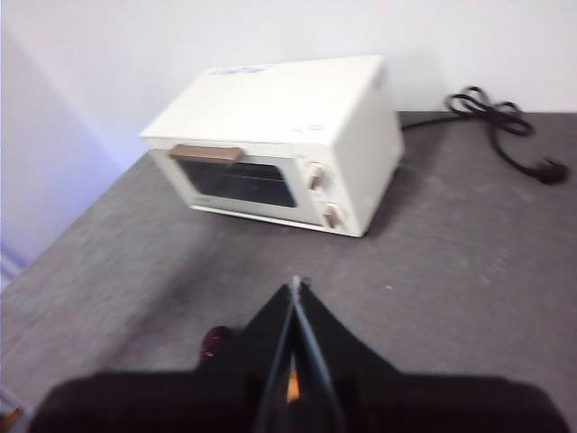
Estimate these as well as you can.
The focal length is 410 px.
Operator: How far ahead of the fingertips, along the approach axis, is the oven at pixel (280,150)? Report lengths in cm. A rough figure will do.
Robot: 41 cm.
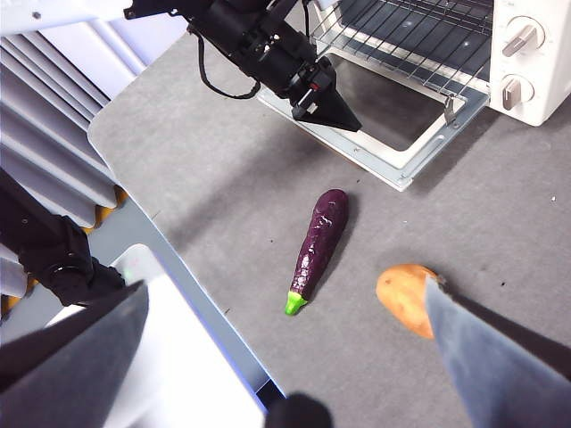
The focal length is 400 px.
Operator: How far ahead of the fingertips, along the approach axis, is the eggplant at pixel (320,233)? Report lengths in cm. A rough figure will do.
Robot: 33 cm.
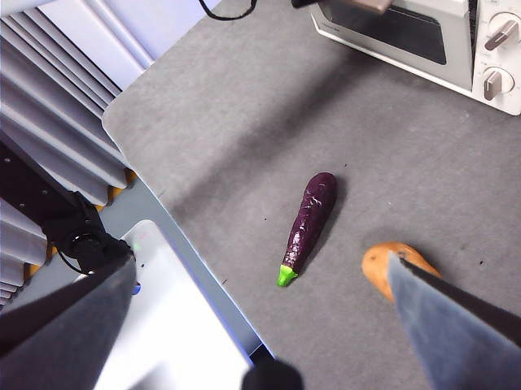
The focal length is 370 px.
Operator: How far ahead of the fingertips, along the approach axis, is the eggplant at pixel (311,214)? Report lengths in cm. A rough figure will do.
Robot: 33 cm.
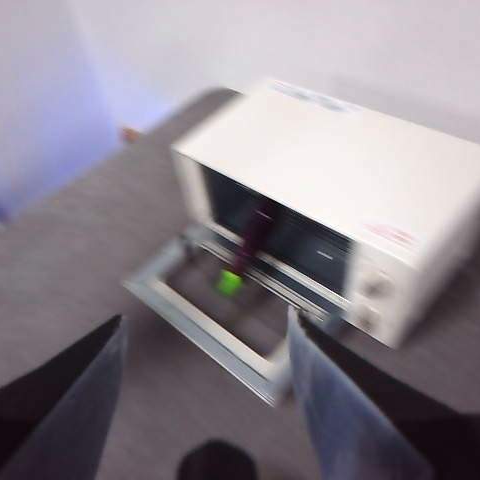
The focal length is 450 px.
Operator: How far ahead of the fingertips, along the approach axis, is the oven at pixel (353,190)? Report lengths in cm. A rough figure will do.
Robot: 38 cm.
